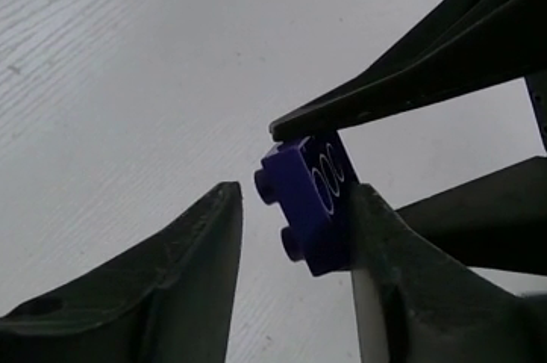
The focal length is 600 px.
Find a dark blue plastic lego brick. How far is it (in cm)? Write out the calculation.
Pixel: (306, 174)
Edges: (289, 142), (345, 268)
Size in the image = sqrt((345 - 289)^2 + (268 - 142)^2) = 138 px
True size: about 3.3 cm
Depth = focal length * true size / size in the image = 600 * 3.3 / 138 = 14.3 cm
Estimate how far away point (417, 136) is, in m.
0.50
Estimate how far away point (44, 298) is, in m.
0.08
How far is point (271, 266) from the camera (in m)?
0.40
